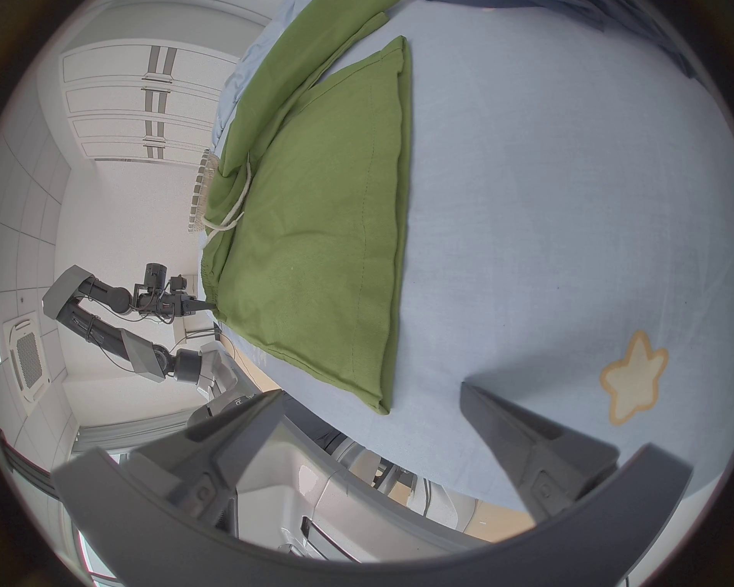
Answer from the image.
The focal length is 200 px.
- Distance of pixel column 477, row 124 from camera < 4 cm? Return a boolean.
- False
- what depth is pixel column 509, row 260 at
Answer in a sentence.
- From the lens, pixel column 509, row 260 is about 7.1 cm away.
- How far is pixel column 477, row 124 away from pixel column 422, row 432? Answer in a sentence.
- Between pixel column 477, row 124 and pixel column 422, row 432, the distance is 16.7 cm.
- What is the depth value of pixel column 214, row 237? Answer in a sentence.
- The depth of pixel column 214, row 237 is 27.5 cm.
